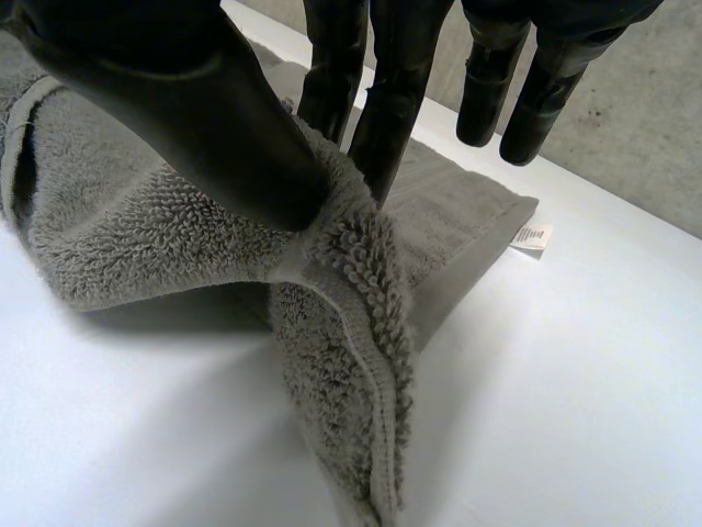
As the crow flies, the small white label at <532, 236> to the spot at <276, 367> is 11.5 inches.
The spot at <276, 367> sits 9.7 inches from the camera.
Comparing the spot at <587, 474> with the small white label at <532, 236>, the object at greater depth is the small white label at <532, 236>.
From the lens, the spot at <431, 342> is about 11.7 inches away.
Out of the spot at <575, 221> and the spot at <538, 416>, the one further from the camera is the spot at <575, 221>.
